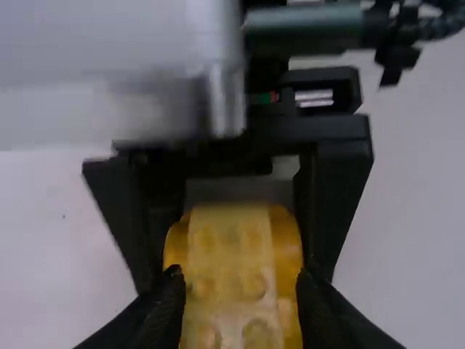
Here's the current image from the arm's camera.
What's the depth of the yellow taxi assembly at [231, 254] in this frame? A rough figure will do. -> 4 inches or so.
